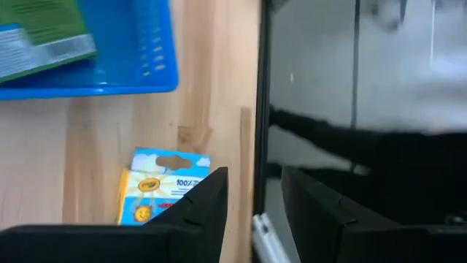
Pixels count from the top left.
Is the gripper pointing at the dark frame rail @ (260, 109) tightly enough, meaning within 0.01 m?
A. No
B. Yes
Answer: A
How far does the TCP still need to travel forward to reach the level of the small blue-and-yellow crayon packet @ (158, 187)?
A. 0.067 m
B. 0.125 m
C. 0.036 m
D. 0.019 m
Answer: A
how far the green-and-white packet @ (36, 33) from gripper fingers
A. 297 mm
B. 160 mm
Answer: B
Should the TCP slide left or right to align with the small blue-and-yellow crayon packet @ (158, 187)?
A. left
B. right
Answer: A
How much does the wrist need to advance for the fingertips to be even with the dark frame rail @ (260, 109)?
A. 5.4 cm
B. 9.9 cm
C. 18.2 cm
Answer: C
